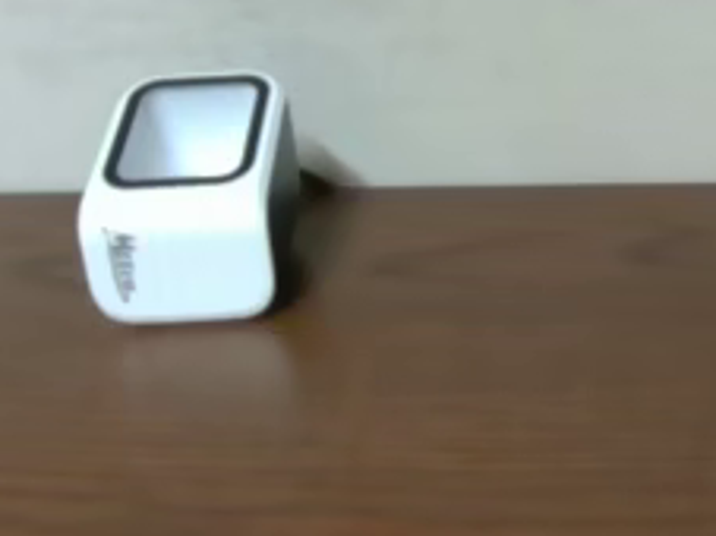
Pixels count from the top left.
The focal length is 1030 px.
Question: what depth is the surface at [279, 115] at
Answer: 53.3 cm

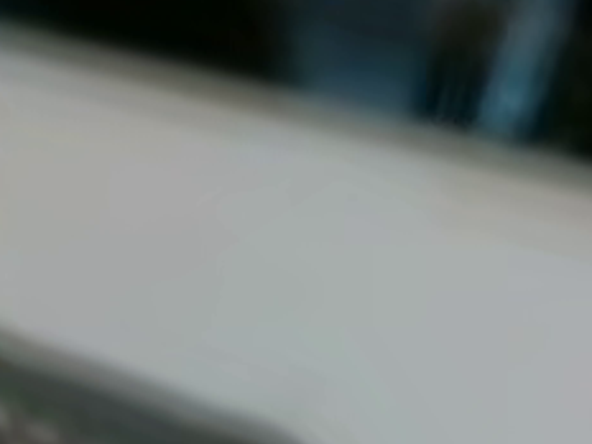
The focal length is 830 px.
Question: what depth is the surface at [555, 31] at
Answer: 50.5 cm

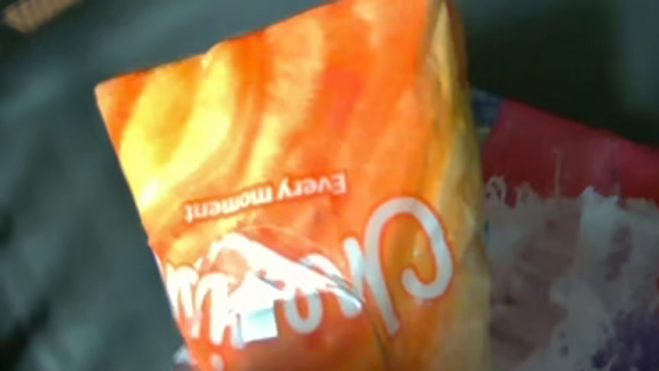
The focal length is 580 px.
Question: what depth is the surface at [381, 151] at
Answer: 7.0 cm

